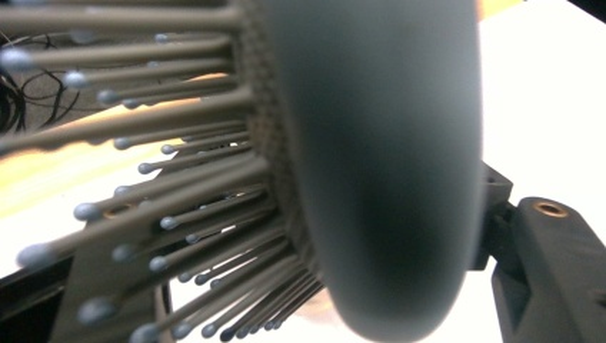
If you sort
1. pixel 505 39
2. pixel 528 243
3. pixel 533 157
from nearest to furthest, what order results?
pixel 528 243
pixel 533 157
pixel 505 39

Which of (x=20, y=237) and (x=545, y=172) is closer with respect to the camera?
(x=20, y=237)

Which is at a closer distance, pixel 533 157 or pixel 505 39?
pixel 533 157

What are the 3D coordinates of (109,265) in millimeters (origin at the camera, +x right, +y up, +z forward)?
(-38, -18, 60)

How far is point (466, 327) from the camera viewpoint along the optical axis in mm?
206

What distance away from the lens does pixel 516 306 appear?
0.232 ft

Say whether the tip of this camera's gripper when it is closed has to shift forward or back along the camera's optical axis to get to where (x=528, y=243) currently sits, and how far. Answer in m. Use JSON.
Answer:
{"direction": "back", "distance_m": 0.039}

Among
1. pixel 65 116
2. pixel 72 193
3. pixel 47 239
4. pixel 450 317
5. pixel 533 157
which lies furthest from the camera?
pixel 65 116

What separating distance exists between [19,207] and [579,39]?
601 millimetres

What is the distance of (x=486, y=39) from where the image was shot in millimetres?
360

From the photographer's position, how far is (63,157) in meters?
0.290

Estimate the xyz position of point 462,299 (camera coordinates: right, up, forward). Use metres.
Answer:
(0.111, -0.089, 0.214)

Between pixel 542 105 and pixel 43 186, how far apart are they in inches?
18.88

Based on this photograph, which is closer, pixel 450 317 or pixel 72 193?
pixel 450 317

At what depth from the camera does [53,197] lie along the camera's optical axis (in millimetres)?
250

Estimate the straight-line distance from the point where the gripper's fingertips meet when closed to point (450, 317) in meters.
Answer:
0.173

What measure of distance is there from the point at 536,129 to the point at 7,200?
483 mm

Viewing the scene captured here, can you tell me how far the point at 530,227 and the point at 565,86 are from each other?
1.157ft

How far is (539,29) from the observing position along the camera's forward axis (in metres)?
0.369

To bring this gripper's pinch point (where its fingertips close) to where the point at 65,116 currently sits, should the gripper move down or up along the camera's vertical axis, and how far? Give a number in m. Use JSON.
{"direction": "up", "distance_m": 0.205}

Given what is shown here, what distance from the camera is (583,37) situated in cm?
36.0

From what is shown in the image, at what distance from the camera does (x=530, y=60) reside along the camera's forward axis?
13.46 inches

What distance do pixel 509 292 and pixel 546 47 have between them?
0.400 metres

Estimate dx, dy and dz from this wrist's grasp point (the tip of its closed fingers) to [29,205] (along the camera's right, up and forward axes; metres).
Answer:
(-0.240, -0.033, 0.157)

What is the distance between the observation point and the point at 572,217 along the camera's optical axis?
0.071m

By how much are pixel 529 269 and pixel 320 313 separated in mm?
165

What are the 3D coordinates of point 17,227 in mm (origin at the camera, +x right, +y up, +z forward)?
(-220, -43, 237)
